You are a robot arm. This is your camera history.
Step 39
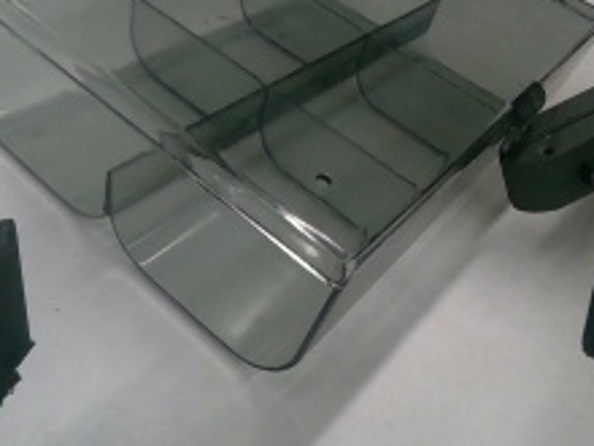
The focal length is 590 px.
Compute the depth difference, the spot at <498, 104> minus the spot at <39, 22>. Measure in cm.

12.4

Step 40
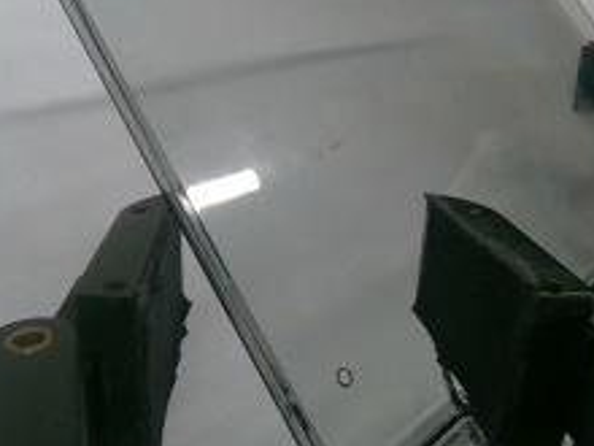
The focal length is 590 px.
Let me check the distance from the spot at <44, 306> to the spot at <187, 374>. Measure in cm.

3.4

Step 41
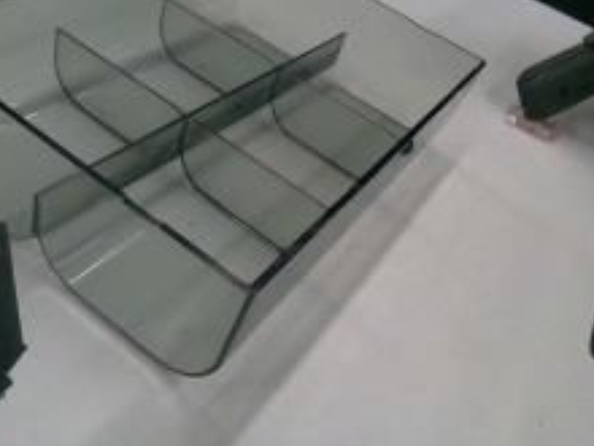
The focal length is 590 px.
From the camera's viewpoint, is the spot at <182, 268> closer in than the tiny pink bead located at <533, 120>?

Yes.

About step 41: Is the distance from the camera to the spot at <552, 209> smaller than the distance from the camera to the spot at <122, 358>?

No.

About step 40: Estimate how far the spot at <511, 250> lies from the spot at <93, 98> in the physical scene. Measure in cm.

12.2

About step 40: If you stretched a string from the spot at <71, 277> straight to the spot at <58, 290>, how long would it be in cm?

0.5

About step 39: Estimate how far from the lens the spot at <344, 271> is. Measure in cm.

10.6

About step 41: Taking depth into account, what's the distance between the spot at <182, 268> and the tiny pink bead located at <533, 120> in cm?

26.7

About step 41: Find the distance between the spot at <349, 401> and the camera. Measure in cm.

16.3

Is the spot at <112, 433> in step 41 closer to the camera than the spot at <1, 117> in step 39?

Yes.

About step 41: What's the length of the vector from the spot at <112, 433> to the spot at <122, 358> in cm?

2.1

